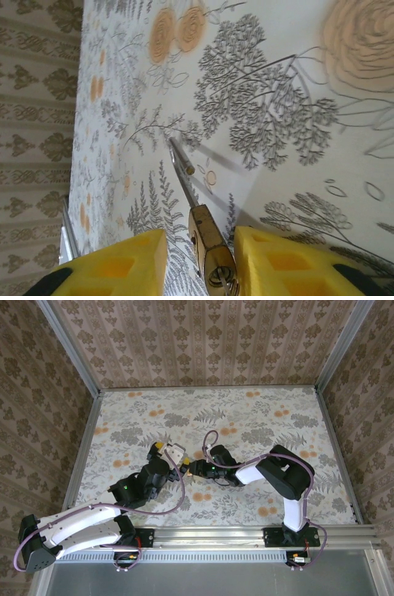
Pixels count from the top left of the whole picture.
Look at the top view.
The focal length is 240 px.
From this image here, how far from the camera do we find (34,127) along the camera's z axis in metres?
0.514

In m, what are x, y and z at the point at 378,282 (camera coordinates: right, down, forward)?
(0.049, 0.037, 0.065)

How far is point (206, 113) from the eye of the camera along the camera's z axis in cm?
13.0

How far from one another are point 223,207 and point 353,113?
6.9 centimetres

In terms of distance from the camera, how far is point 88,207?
14.03 inches

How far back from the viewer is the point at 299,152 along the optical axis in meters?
0.085

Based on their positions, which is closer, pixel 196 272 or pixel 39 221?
pixel 196 272

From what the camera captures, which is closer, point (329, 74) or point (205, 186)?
point (329, 74)

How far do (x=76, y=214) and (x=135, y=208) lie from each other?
0.293 m

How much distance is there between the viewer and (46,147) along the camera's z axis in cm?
53.6

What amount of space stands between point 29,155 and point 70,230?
19.1 cm

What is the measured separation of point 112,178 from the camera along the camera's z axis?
0.863ft

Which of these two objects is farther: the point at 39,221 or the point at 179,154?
the point at 39,221

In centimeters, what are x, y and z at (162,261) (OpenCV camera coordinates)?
(-1.3, 4.2, 8.8)

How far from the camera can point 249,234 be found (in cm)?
8.4

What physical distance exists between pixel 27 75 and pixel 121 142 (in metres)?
0.391

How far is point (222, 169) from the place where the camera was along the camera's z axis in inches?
4.65
